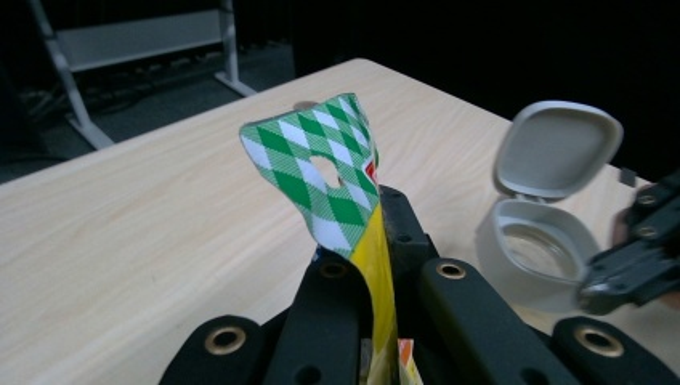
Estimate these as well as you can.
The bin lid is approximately 3 in in width.
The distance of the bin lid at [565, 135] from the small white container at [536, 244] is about 4 in.
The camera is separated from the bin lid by 10 in.
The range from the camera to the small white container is 11 in.
